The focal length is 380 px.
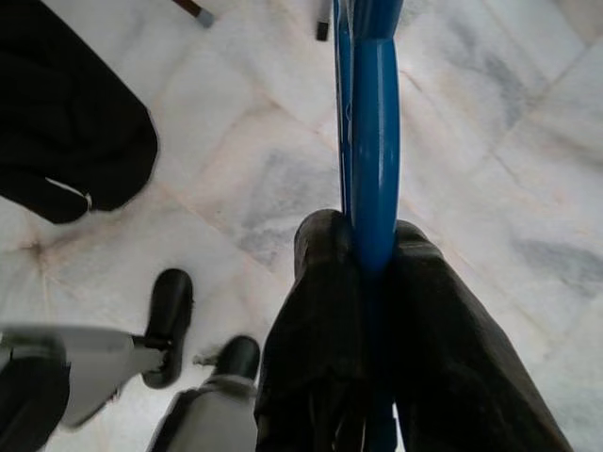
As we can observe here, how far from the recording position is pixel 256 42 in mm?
690

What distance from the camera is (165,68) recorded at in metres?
0.671

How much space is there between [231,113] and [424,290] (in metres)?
0.661

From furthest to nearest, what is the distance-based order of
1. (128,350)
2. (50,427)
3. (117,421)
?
(117,421) → (128,350) → (50,427)

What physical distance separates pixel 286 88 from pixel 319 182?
0.597 feet

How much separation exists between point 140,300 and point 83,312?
9.6cm

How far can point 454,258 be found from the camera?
70.6cm

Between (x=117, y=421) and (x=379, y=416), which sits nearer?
(x=379, y=416)

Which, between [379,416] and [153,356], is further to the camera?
[153,356]

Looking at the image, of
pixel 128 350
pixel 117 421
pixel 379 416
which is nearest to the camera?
pixel 379 416

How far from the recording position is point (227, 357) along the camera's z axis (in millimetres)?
640

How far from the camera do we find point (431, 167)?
0.713 meters

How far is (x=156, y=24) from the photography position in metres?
0.675

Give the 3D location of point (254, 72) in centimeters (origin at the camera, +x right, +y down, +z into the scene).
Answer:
(-8.9, -26.6, 68.5)

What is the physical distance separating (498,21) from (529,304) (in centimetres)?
55.9

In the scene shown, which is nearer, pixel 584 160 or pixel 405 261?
pixel 405 261

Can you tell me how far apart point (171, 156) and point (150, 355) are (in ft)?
1.078

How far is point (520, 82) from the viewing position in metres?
0.749

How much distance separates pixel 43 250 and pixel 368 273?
28.39 inches

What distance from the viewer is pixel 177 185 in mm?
657

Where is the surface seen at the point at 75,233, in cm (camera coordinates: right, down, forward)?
(-38.7, 2.2, 63.9)

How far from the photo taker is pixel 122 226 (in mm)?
646

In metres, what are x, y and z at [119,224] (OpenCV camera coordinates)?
(-0.316, 0.007, 0.645)
